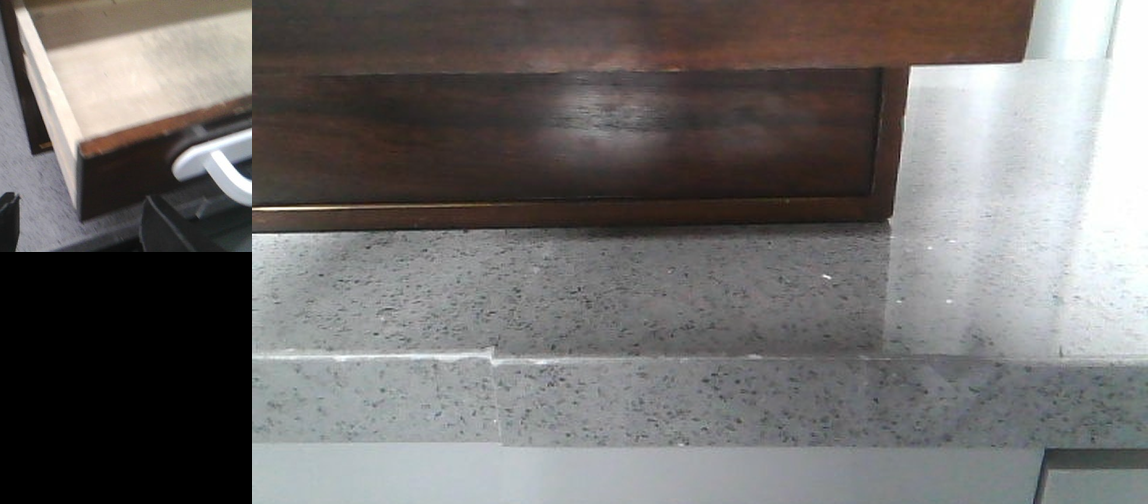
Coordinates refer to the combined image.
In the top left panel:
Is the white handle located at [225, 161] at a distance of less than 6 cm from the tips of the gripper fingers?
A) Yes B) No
B

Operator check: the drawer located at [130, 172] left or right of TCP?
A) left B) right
B

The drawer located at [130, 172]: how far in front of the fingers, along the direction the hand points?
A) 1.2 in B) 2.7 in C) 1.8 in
C

